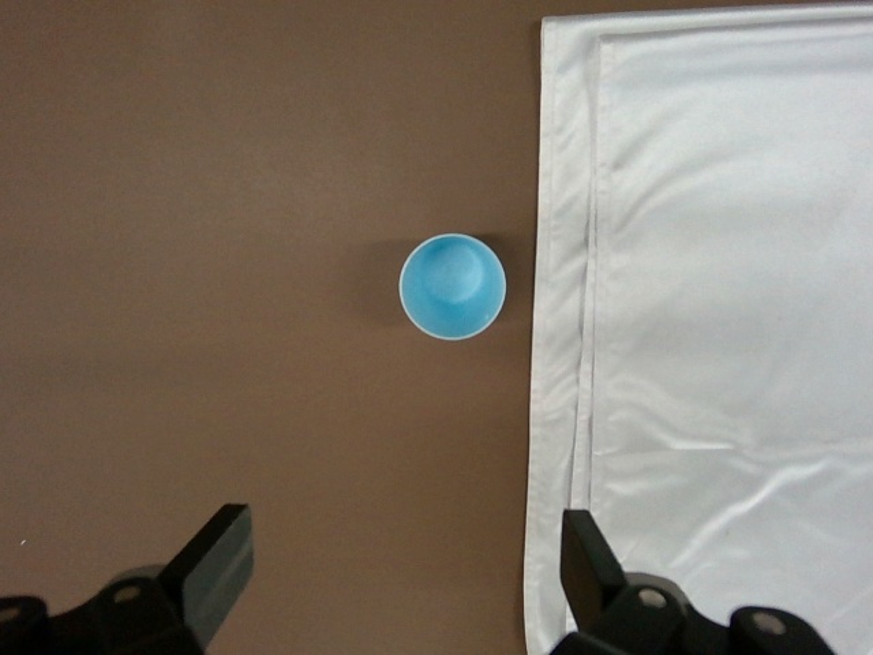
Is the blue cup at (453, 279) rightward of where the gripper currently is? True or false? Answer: True.
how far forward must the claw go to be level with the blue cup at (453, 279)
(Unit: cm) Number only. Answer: 30.1
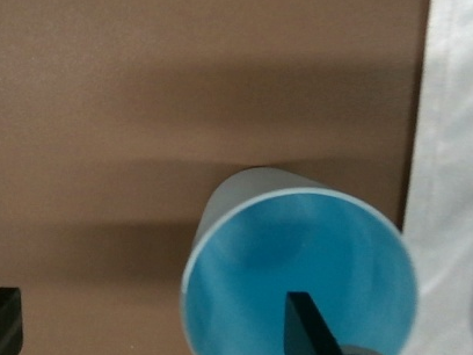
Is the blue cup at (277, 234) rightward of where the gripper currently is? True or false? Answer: True.
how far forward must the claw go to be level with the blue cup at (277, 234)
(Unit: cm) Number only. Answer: 5.9
